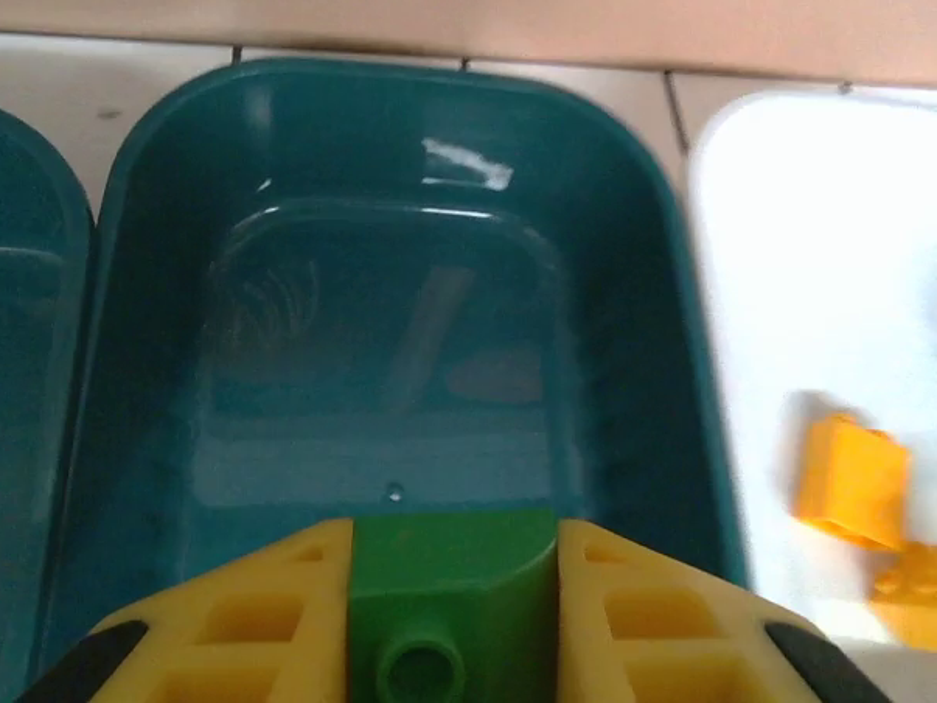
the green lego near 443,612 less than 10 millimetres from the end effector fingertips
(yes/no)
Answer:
No
